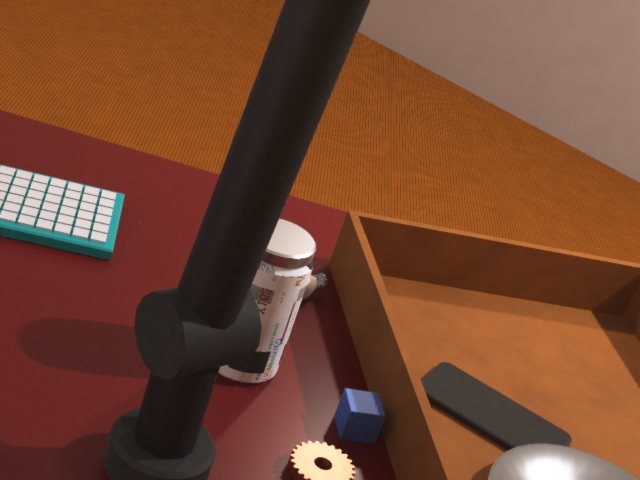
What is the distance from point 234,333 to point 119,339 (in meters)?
0.261

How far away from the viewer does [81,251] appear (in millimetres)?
1209

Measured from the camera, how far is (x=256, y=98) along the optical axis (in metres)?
0.772

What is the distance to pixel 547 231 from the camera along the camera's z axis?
3.800 m

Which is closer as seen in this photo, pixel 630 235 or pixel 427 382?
pixel 427 382

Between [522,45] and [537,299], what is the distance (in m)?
3.328

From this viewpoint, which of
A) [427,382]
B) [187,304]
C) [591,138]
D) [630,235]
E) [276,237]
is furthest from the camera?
[591,138]

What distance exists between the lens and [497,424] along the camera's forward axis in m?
1.151

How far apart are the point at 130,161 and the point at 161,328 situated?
591 millimetres

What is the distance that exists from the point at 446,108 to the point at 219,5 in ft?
3.434

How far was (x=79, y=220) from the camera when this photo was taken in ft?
4.057

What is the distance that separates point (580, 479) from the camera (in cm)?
111.1

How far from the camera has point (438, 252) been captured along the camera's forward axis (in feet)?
4.448

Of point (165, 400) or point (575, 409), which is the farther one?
point (575, 409)

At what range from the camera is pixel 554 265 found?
4.573 feet

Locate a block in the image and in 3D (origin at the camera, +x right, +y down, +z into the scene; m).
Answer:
(359, 416), at (0.036, 0.162, 1.062)

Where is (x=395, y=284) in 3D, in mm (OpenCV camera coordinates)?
(88, 52, 1351)

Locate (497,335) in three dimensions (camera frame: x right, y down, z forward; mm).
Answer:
(203, 109, 1319)
